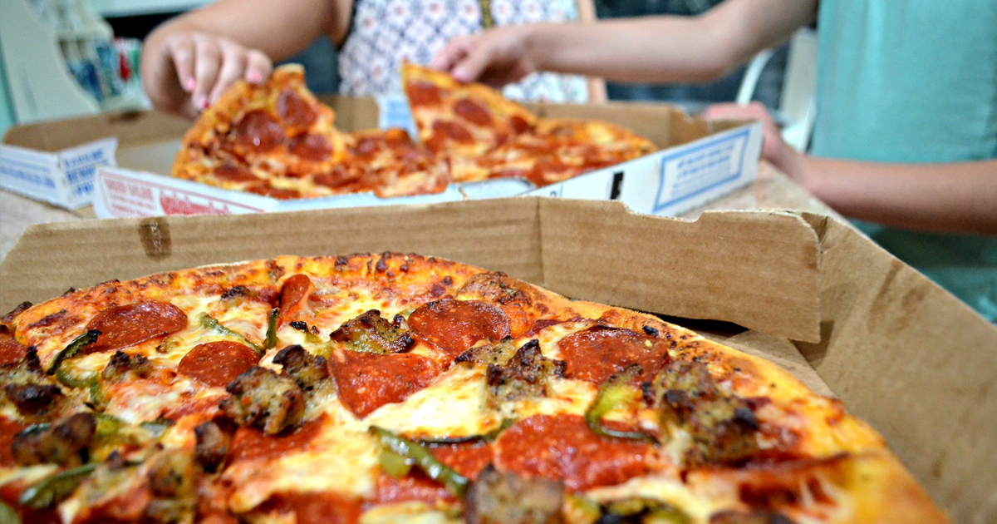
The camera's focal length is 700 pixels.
1. Along whichever side is longest, how long is the pepperoni slice seen at (568, 452) in centimetres? A rough figure will do. Write numbers in words.
four centimetres
2. How long do you think the pepperoni pizza seen at (388, 160) is in centimetres? A rough figure will do. Write numbers in words.
twenty-nine centimetres
